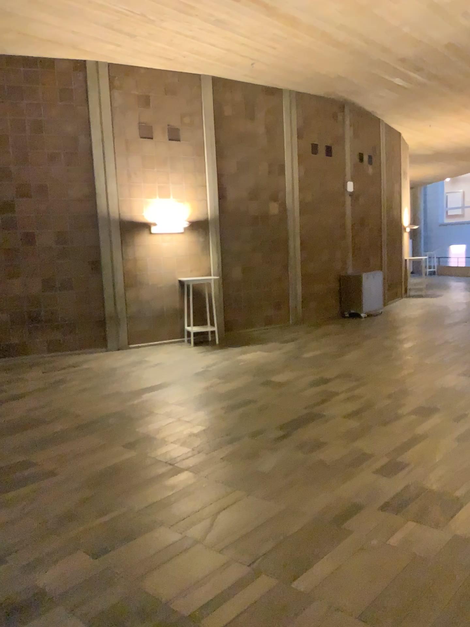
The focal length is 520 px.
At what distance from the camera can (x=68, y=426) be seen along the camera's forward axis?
4.90 metres

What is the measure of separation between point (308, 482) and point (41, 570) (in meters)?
1.71

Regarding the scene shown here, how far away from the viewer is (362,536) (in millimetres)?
2828

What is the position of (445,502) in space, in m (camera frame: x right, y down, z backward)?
(1.27, 1.18, -3.15)

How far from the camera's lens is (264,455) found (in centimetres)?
398

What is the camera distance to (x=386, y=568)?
254cm

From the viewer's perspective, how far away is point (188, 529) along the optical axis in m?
2.98

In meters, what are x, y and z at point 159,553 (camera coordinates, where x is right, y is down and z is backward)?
(-0.39, 1.30, -2.75)

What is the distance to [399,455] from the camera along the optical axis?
387 centimetres

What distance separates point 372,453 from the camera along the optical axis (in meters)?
3.94

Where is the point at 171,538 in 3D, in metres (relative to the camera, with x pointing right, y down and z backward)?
(-0.35, 1.28, -2.88)

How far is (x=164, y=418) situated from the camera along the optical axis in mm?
4973

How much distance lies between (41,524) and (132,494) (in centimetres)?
58

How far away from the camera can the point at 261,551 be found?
272cm
